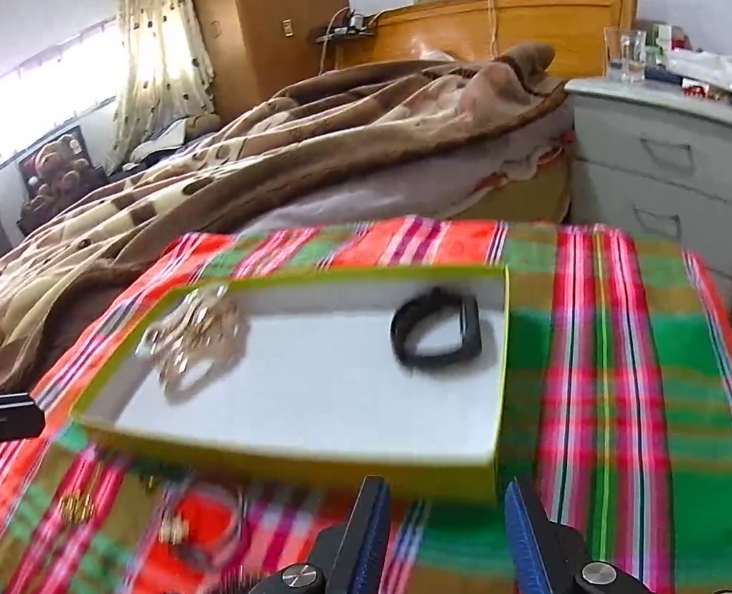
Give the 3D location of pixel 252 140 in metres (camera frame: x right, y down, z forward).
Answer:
(-0.312, -0.423, 1.118)

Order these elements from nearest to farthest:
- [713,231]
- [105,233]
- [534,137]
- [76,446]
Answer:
[76,446], [713,231], [534,137], [105,233]

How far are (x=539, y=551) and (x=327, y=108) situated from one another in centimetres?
140.1

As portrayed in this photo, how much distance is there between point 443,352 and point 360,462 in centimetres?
9.3

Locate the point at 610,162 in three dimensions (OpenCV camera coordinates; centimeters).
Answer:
(45.1, -28.2, 74.3)

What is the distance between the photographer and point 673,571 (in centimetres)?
11.8

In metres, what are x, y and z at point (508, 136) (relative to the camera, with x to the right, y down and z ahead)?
(0.247, -0.304, 0.756)

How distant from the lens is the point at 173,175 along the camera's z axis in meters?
1.154

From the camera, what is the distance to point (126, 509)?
0.214m

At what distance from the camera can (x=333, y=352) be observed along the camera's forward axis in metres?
0.285

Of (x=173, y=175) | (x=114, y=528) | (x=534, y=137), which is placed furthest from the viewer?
(x=173, y=175)

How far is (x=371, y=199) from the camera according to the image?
659mm

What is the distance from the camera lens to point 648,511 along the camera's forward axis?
0.144 metres

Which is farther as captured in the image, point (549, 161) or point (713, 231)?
point (549, 161)

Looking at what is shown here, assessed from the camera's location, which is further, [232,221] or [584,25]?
[584,25]

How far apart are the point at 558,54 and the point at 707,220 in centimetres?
72.9

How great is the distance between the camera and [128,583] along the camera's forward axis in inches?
6.85

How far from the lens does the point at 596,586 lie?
61 mm

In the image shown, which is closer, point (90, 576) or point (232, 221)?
point (90, 576)

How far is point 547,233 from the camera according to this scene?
0.354 metres

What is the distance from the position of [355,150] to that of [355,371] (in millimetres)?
519

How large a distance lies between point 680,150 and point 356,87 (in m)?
1.050
